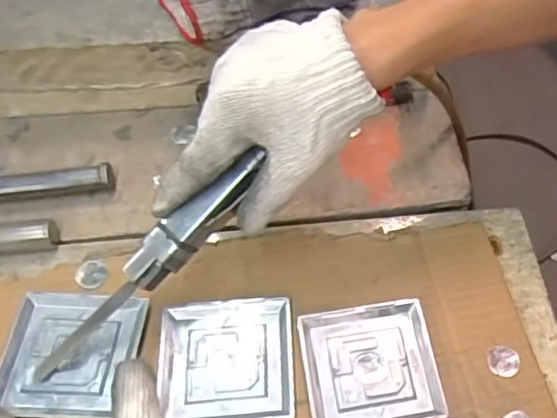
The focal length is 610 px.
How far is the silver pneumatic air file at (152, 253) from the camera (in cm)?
41.1
